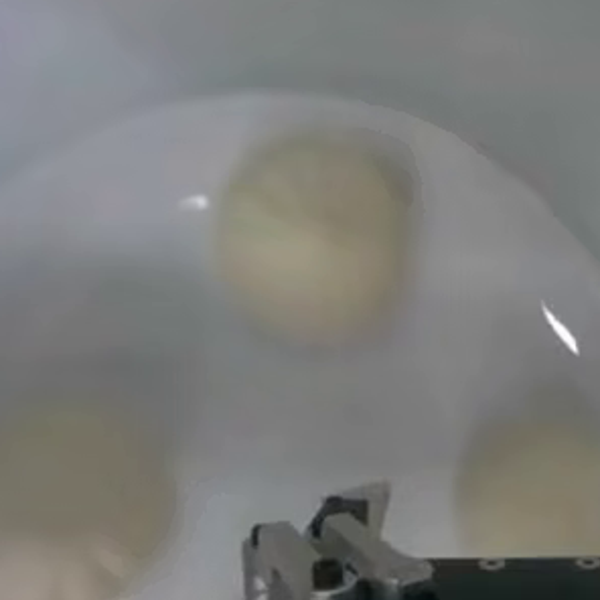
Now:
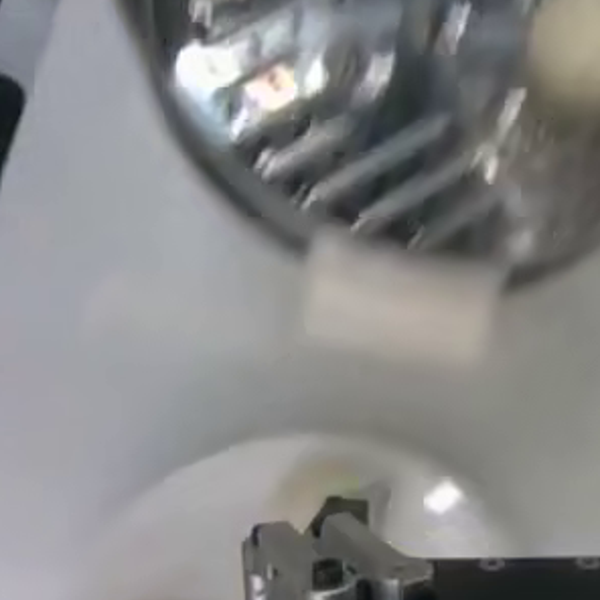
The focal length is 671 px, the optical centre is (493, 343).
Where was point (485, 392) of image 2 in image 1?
[524, 48]
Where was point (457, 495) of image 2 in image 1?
[528, 186]
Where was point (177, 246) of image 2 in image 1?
out of view
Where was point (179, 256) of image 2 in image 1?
out of view
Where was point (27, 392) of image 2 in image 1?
out of view
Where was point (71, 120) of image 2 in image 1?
out of view
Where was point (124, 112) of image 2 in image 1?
out of view
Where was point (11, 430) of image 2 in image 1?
out of view
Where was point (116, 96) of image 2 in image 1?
out of view
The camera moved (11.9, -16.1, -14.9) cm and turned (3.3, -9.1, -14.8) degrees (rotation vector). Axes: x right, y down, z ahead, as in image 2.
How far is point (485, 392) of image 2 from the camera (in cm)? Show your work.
Match in image 1: (524, 48)
Lens distortion: small
Without the rotation = (524, 48) rotated by (-3.3, 9.1, 14.8) degrees = (700, 116)
Parallax in y = 116 - 392 = -276 px
Pixels from centre = 116 - 343 = -227 px
Depth = (focal length · move down - pixels from centre · move ahead) / parallax = (671 · (-16.1) - (-227) · (-14.9)) / (-276) = (-10803.1 - 3382.3) / (-276) = -14185.4 / (-276) = 51.4 cm
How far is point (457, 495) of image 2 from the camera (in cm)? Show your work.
Match in image 1: (528, 186)
Lens distortion: small
Without the rotation = (528, 186) rotated by (-3.3, 9.1, 14.8) degrees = (669, 251)
Parallax in y = 251 - 495 = -244 px
Pixels from centre = 251 - 343 = -92 px
Depth = (focal length · move down - pixels from centre · move ahead) / parallax = (671 · (-16.1) - (-92) · (-14.9)) / (-244) = (-10803.1 - 1370.8) / (-244) = -12173.9 / (-244) = 49.9 cm
